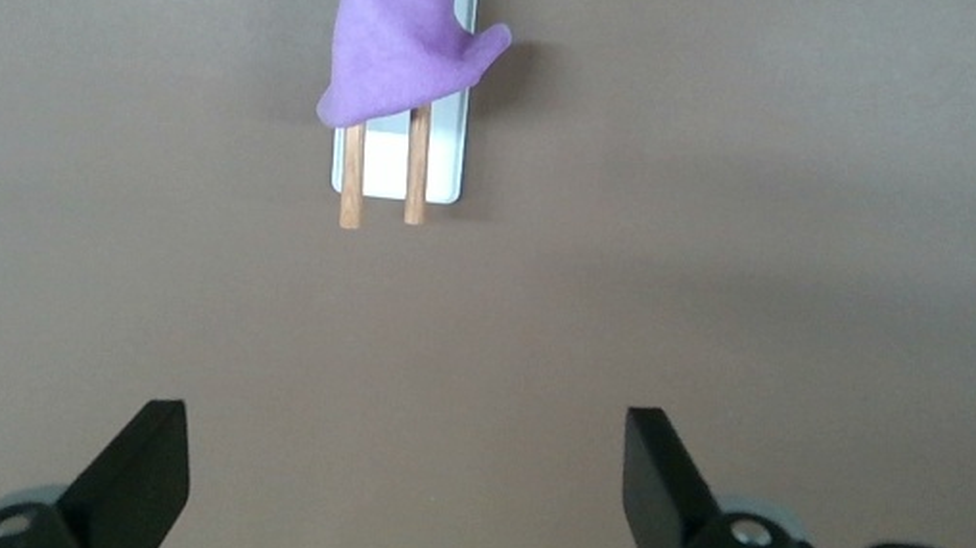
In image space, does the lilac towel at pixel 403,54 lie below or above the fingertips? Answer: above
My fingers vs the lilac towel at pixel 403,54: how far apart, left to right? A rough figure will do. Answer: 2 cm to the left
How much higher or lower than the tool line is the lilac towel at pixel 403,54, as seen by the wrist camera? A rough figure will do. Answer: 11 cm up
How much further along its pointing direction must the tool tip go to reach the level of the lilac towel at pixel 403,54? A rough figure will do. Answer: 30 cm
